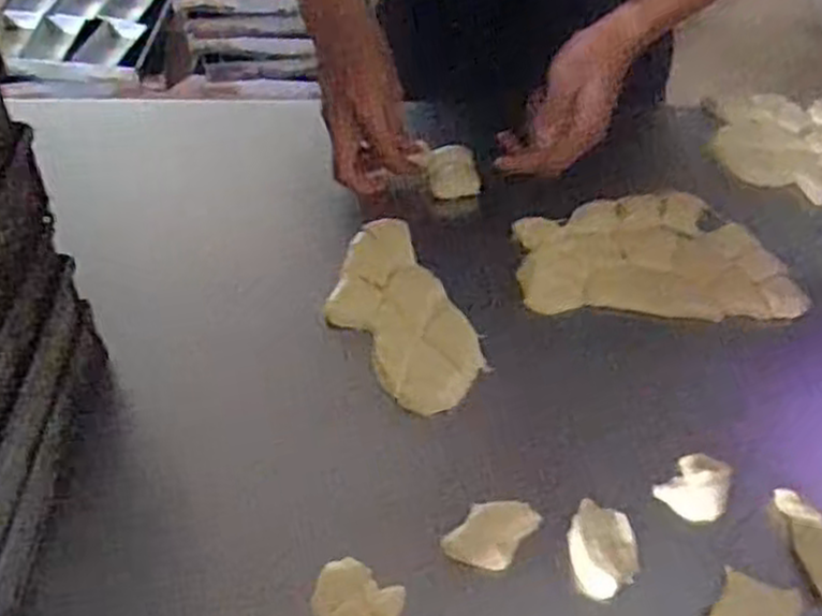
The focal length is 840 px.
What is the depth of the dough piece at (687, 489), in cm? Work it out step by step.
Edge pixels: (652, 487), (730, 487)
Real size: about 5.3 cm
Size in pixels = 730 - 652 = 78 px
Distance = focal length * real size / size in pixels = 840 * 5.3 / 78 = 57.1 cm
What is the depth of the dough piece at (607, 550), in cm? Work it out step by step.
Edge pixels: (593, 500), (593, 599)
Real size: about 6.4 cm
Size in pixels = 599 - 500 = 99 px
Distance = focal length * real size / size in pixels = 840 * 6.4 / 99 = 54.3 cm
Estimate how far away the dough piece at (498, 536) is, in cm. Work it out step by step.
Edge pixels: (521, 501), (463, 564)
Real size: about 5.5 cm
Size in pixels = sqrt((521 - 463)^2 + (564 - 501)^2) = 86 px
Distance = focal length * real size / size in pixels = 840 * 5.5 / 86 = 53.7 cm
